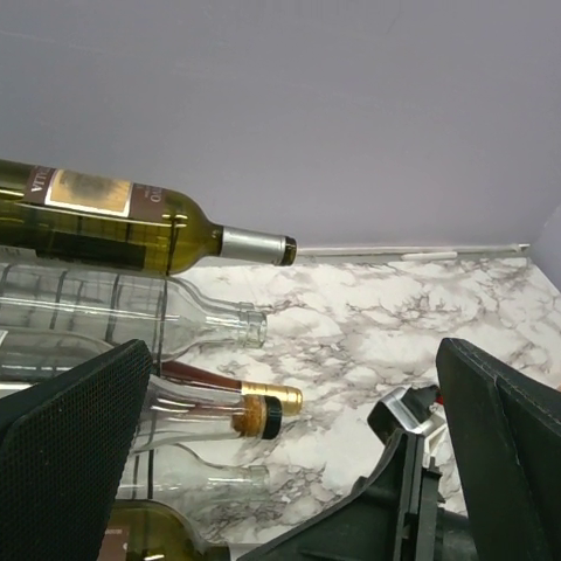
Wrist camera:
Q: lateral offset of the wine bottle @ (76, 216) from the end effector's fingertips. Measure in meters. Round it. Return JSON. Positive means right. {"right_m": -0.18}
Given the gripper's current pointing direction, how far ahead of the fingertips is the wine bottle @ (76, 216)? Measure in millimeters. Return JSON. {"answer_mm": 210}
